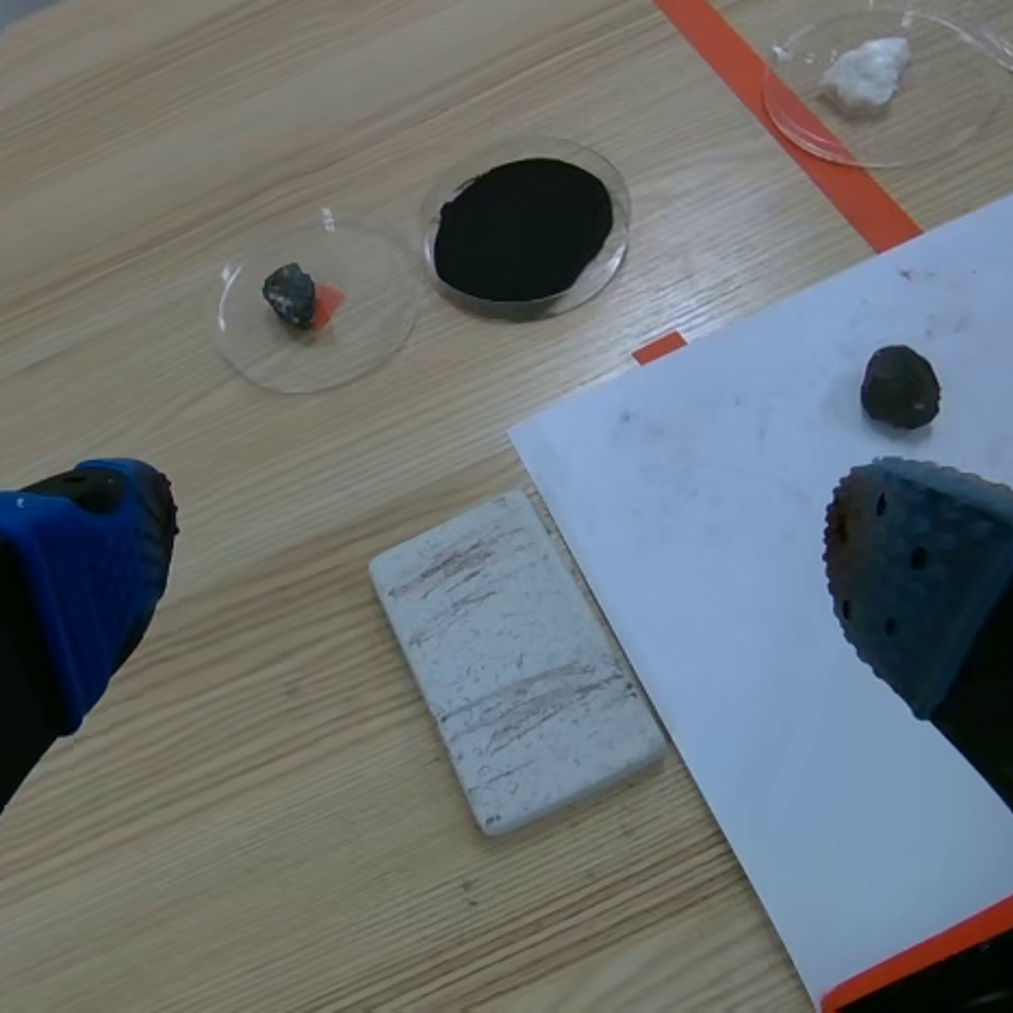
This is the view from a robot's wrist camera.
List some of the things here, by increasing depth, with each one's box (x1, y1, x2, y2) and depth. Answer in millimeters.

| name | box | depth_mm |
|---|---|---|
| black rock | [861, 345, 941, 429] | 285 |
| white mineral chunk | [820, 37, 909, 117] | 345 |
| black rock | [262, 262, 317, 332] | 347 |
| clear petri dish | [764, 9, 1004, 167] | 351 |
| black powder | [434, 158, 614, 302] | 358 |
| clear petri dish | [215, 208, 427, 393] | 363 |

